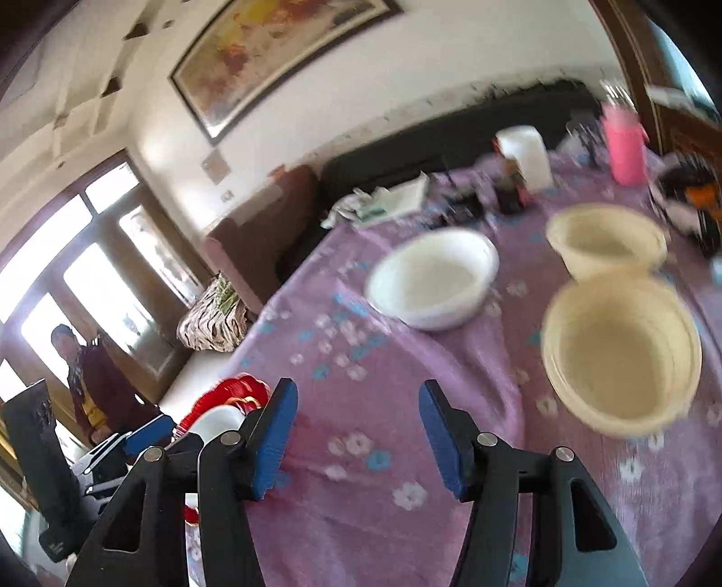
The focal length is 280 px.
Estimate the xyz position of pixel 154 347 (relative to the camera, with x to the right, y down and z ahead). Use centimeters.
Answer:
(-226.6, 39.1, 249.5)

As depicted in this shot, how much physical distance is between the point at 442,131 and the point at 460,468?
1.61m

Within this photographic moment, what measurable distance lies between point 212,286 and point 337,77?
2.35m

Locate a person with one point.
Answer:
[90, 384]

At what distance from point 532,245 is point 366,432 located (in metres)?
0.31

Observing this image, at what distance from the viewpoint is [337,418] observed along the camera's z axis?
27.5cm

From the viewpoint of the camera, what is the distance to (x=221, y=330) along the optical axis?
190.3 cm

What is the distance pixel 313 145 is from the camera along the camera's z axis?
5.720 feet

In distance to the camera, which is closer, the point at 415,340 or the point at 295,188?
the point at 415,340

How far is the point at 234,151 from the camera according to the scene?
195.1 centimetres

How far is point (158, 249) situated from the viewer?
2.62m

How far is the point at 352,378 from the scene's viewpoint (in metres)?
0.31

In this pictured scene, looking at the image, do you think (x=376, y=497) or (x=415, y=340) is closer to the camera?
(x=376, y=497)

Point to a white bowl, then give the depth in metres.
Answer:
(432, 277), 0.347 metres

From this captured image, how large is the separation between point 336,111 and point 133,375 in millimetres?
3124

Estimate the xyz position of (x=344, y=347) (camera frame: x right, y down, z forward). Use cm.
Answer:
(-1.5, 4.5, 35.9)

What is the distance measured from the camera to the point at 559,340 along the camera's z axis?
17.3 cm

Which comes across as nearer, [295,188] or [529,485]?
[529,485]

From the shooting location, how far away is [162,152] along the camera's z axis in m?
2.14
